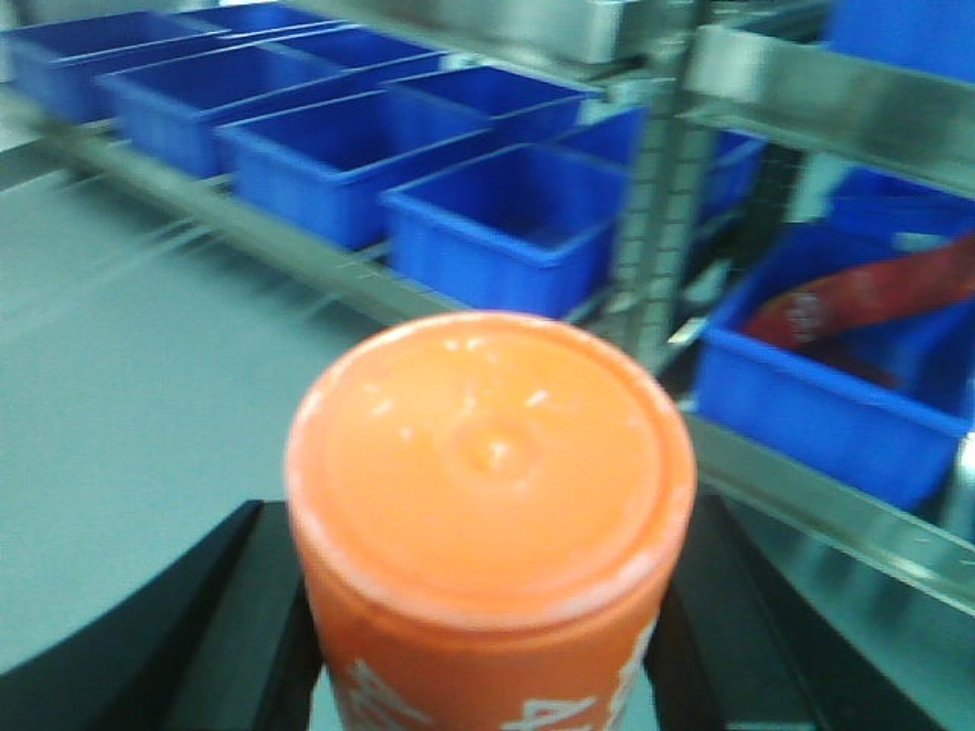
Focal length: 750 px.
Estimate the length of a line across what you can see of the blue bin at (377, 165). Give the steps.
Physical size ≈ 54.1 cm
Edges: (244, 199), (488, 138)
Size in pixels = √((488 − 244)² + (199 − 138)²) = 252 px
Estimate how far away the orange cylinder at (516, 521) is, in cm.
8.9
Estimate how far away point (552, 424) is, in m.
0.100
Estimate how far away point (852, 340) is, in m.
1.396
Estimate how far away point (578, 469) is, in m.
0.094
